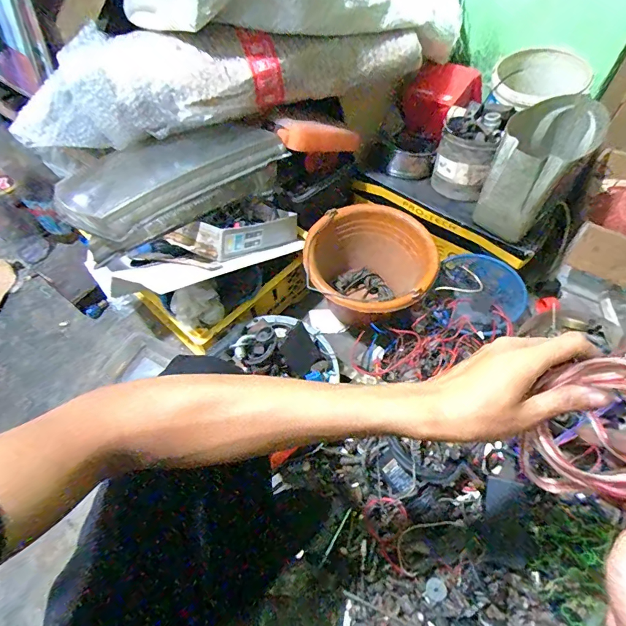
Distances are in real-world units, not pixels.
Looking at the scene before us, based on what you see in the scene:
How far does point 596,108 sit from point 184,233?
77.4cm

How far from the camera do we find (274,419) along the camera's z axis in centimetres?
29.8

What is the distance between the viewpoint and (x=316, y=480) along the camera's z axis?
2.353 feet

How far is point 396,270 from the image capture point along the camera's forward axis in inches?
34.64

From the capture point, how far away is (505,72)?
817 millimetres

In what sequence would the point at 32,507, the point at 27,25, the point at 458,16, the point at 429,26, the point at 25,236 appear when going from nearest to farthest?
the point at 32,507 → the point at 27,25 → the point at 429,26 → the point at 458,16 → the point at 25,236

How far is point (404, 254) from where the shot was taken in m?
0.866

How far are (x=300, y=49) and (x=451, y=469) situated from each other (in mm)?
707

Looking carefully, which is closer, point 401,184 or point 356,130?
point 356,130

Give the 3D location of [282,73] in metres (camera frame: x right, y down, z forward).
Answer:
(-0.050, -0.394, 0.670)

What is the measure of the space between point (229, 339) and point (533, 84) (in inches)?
30.51

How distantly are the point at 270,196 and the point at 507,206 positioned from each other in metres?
0.435

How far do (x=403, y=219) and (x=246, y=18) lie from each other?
1.469ft

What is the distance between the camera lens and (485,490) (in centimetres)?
61.6

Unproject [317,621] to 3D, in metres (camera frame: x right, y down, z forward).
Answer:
(0.007, 0.452, 0.629)

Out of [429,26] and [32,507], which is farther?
[429,26]

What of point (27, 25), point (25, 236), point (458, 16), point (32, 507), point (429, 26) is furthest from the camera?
point (25, 236)

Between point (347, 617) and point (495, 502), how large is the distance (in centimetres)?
27.3

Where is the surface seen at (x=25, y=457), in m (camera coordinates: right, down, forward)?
(-0.171, 0.085, 0.253)

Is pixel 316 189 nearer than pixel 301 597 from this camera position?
No

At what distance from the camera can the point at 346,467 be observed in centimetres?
71.7

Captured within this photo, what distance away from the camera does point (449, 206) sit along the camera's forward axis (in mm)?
849

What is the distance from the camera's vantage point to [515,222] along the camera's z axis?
74.4 cm
